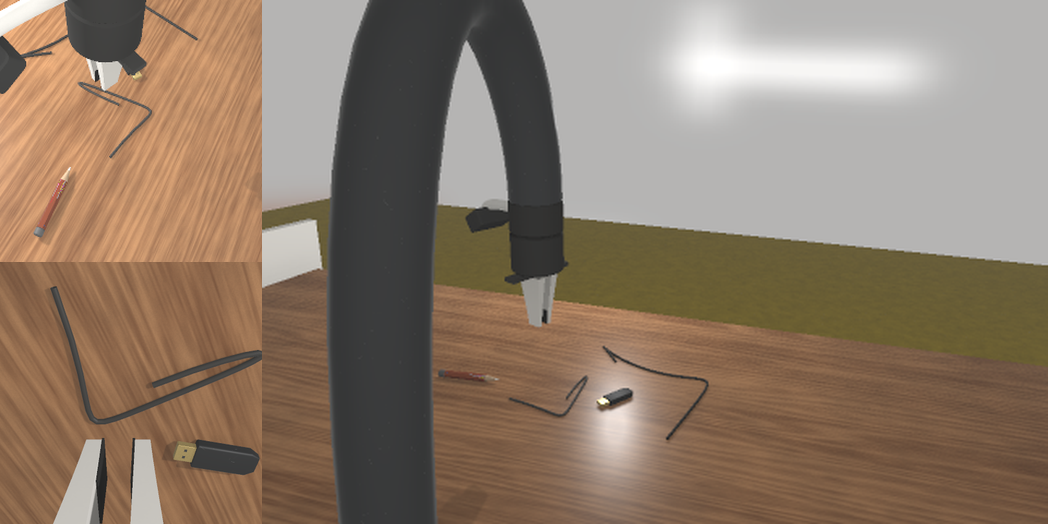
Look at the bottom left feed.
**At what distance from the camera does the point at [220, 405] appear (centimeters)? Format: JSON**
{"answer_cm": 26.2}

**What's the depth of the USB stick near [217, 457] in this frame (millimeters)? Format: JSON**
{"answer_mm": 272}

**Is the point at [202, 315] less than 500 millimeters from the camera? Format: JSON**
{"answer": true}

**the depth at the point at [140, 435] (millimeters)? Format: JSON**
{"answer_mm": 274}

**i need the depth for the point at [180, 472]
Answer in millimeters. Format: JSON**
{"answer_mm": 290}

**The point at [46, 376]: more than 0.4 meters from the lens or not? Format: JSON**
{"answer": false}

